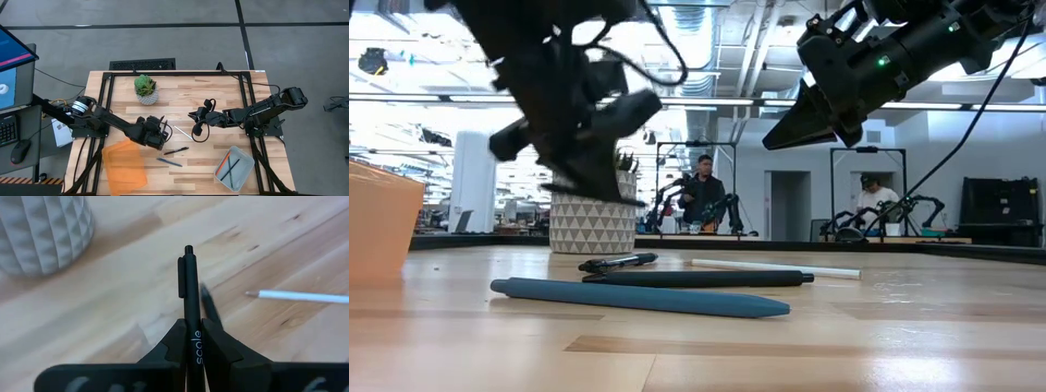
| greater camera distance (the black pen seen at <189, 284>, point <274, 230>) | Point <274, 230>. |
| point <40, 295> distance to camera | 18.9 cm. |
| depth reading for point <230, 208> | 23.5 cm. |
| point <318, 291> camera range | 18.5 cm. |
